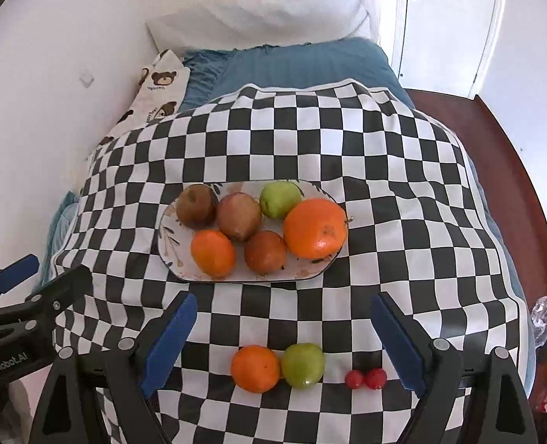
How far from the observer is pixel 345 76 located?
0.947 meters

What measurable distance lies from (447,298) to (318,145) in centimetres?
29.8

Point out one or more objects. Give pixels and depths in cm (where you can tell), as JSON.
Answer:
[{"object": "white pillow", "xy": [269, 7]}, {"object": "checkered cloth", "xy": [323, 140], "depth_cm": 36.7}, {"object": "oval patterned plate", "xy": [168, 237], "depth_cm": 34.4}, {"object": "green apple", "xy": [280, 199], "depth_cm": 32.0}, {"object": "bear-print pillow", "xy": [160, 85], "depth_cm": 108.3}, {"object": "white door", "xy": [444, 23]}]

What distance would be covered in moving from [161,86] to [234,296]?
51.18 inches

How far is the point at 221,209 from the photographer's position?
12.13 inches

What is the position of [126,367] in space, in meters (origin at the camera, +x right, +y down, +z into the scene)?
(-0.048, 0.046, 0.055)

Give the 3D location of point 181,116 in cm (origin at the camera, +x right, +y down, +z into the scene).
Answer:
(-17.6, -20.1, 40.1)

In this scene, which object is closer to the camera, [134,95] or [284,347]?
[284,347]

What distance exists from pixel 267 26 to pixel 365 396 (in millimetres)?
1747

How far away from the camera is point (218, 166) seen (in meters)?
0.382

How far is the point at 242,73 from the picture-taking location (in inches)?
43.91

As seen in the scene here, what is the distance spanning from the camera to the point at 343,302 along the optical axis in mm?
281

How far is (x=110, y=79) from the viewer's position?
3.107ft

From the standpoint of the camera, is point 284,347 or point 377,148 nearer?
point 284,347

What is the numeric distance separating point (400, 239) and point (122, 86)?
1.572m

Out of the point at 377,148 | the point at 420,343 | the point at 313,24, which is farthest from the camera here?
the point at 313,24

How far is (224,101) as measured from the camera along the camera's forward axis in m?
0.417

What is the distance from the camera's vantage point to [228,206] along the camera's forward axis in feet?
1.003
